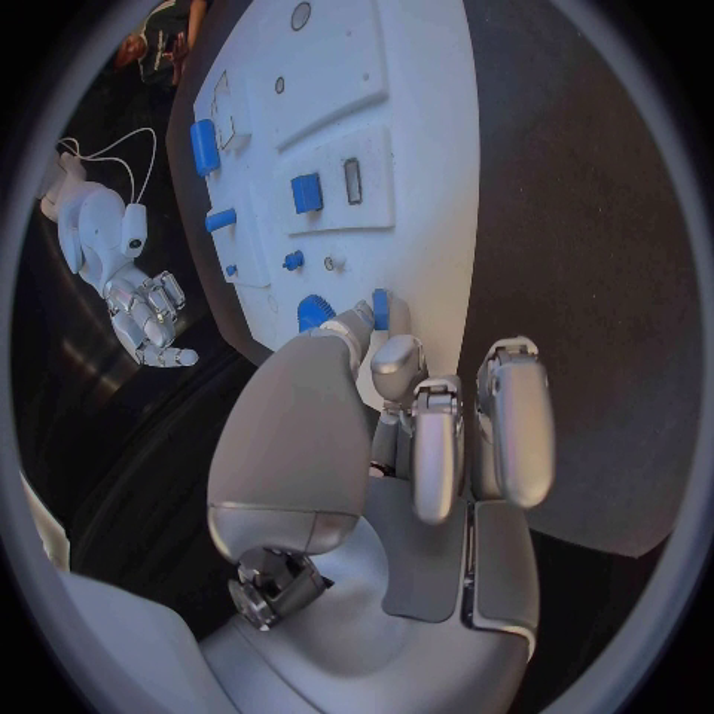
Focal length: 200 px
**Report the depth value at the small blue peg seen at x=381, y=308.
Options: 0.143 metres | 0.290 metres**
0.143 metres

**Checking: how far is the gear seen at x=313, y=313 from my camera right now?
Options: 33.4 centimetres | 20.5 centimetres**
20.5 centimetres

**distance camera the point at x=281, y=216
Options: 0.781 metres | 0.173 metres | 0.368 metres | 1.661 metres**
0.173 metres

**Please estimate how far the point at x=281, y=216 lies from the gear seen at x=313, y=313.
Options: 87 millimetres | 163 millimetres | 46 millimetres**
87 millimetres

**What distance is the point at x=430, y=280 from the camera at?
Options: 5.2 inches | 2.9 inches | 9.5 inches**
5.2 inches

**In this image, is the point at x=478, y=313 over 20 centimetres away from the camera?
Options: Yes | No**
No

